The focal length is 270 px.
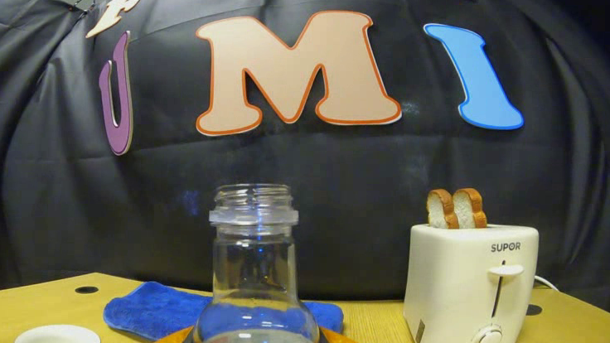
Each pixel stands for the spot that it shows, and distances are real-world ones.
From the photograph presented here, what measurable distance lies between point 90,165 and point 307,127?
1.827 feet

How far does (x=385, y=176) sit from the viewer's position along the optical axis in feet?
1.433

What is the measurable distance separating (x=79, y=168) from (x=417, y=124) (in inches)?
31.74

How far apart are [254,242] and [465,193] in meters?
0.319

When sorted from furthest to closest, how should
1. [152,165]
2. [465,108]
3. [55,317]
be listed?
1. [152,165]
2. [465,108]
3. [55,317]

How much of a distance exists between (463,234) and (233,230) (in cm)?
22.5

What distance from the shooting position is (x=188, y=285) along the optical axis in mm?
475

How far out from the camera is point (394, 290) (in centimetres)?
43.7

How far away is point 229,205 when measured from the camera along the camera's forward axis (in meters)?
0.106

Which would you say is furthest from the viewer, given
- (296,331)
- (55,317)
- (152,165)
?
(152,165)

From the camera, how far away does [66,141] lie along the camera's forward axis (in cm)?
54.9

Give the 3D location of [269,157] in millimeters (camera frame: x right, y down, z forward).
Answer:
(-61, -28, 460)

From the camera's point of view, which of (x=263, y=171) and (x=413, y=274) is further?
(x=263, y=171)

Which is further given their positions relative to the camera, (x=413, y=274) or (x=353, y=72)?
(x=353, y=72)

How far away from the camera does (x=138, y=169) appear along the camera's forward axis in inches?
19.26

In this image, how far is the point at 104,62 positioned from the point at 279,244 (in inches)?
32.43

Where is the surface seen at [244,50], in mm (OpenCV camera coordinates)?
(-109, -285, 479)

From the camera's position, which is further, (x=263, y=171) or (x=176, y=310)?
(x=263, y=171)

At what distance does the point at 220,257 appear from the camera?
4.02 inches

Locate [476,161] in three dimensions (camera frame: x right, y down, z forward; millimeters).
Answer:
(317, -36, 418)

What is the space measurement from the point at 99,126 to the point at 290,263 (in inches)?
27.49

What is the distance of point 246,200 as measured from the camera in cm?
10.6

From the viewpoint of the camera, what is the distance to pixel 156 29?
0.530 m
